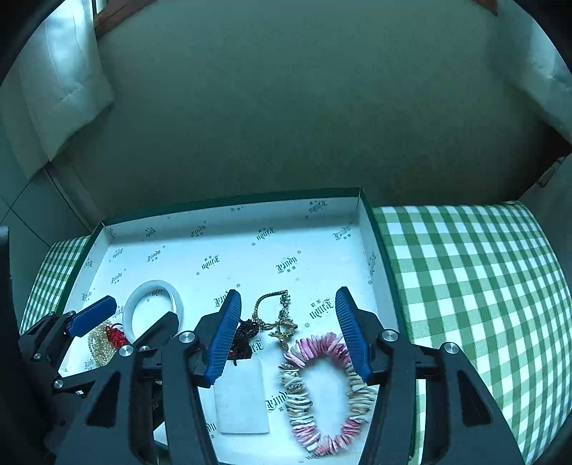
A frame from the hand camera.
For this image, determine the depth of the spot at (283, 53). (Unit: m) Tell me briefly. Seen from the camera, the spot at (283, 53) lies at a depth of 0.262 metres.
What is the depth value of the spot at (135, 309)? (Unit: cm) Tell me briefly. The spot at (135, 309) appears at a camera distance of 16.5 centimetres.
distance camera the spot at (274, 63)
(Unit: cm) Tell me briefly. The camera sees the spot at (274, 63) at a depth of 27.7 centimetres.
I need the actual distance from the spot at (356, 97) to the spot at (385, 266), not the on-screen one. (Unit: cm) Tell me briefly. Straight-line distance, the spot at (356, 97) to the spot at (385, 266): 32.8 centimetres.
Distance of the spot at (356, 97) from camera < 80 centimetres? Yes
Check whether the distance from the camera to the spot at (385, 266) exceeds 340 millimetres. No
